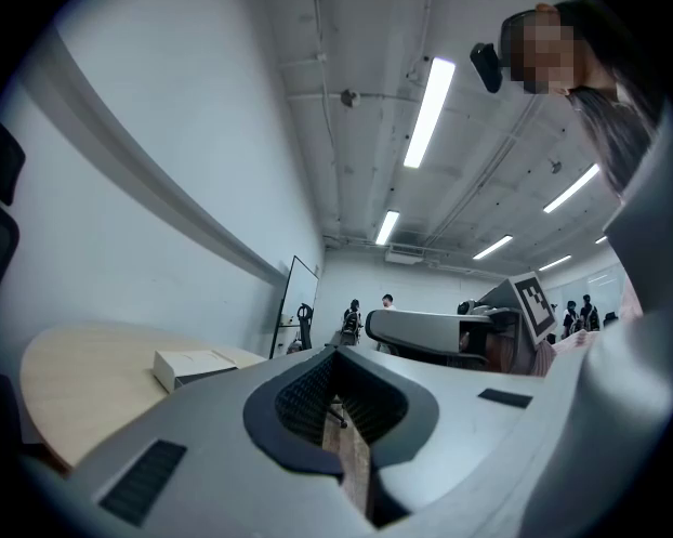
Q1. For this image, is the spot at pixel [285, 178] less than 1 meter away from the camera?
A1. No

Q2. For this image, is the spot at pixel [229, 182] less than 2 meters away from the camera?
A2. Yes

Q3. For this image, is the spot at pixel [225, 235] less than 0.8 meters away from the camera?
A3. No

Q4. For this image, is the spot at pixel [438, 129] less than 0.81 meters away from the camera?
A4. No

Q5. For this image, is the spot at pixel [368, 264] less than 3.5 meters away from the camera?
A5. No

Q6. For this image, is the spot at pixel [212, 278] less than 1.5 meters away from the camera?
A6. Yes

